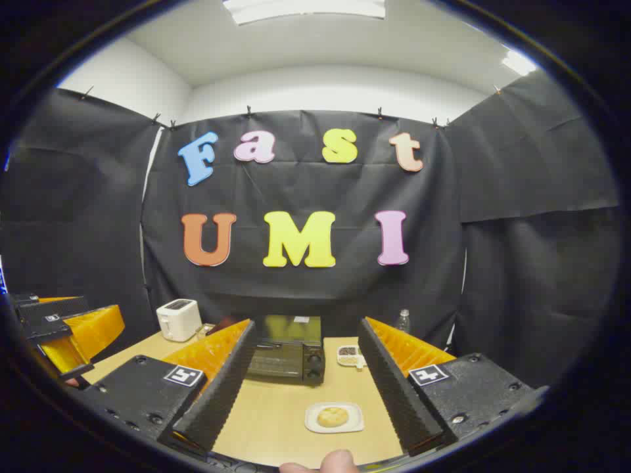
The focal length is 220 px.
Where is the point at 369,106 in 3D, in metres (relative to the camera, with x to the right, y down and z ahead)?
(0.387, -1.036, 1.172)

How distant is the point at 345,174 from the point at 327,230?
0.362 meters

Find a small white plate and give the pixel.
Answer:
(317, 424)

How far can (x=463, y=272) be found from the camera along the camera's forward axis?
98.2 cm

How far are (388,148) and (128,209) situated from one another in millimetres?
1542

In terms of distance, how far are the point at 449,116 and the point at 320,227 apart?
1578mm

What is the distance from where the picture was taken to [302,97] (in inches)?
47.25

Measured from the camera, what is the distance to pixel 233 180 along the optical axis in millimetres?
1034

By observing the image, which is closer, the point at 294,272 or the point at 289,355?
the point at 289,355

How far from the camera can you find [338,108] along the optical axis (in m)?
1.150

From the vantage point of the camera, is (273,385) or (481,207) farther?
(481,207)

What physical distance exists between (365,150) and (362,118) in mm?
299

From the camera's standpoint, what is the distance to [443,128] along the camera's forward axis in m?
1.133

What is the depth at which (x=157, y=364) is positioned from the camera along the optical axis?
5.7 centimetres

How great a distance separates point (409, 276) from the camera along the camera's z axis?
100.2cm

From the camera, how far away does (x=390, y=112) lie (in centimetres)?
117.9

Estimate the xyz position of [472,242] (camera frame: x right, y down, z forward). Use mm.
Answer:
(875, 32, 926)
